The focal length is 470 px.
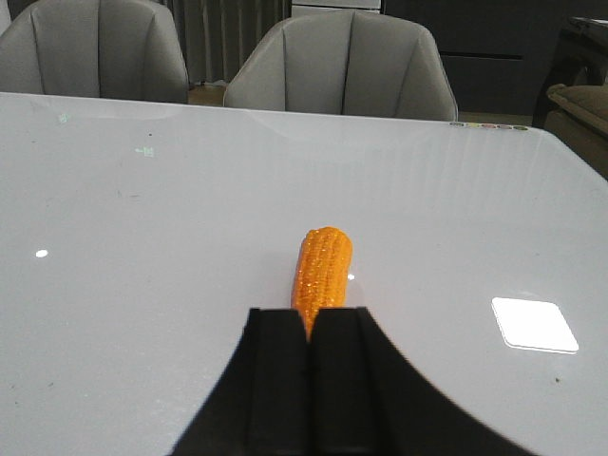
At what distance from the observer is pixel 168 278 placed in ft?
1.364

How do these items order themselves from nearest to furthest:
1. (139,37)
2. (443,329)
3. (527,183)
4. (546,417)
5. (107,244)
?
1. (546,417)
2. (443,329)
3. (107,244)
4. (527,183)
5. (139,37)

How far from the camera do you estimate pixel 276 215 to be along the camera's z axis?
526 millimetres

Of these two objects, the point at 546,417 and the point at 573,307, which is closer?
the point at 546,417

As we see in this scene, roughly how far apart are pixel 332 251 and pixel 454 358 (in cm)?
12.3

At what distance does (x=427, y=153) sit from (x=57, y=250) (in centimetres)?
52.3

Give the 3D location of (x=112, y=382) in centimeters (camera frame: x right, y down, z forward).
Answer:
(-12.5, 11.0, 31.4)

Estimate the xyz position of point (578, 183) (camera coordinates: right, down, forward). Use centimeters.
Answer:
(37.7, -4.5, 64.2)

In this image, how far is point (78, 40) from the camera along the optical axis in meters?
1.146

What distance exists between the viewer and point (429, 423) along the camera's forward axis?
0.236 ft

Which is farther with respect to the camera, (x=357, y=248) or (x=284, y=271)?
(x=357, y=248)

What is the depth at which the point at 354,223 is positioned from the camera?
0.516 meters

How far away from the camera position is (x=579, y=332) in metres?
0.377

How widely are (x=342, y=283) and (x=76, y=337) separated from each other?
0.665 feet

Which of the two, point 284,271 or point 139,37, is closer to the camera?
point 284,271

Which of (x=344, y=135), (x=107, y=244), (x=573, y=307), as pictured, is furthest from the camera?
(x=344, y=135)

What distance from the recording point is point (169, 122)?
80.2cm

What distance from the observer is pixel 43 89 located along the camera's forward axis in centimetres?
114.2

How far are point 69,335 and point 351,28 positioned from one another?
87.7cm

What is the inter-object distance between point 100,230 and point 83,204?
68 millimetres

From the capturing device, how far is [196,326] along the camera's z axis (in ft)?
1.195

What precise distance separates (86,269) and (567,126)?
1.512 metres

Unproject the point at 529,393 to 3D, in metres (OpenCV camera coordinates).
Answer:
(0.155, 0.120, 0.321)
